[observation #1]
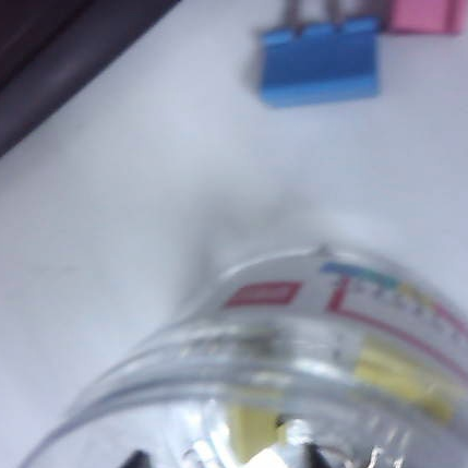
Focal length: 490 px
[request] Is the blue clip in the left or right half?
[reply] right
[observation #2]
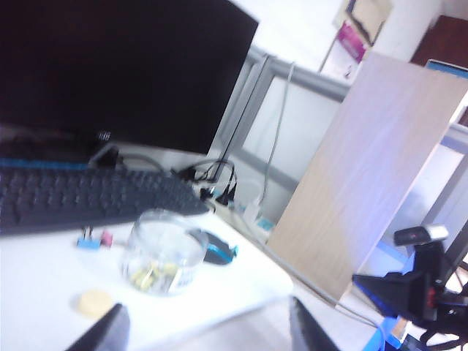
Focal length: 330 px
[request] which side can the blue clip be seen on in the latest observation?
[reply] left
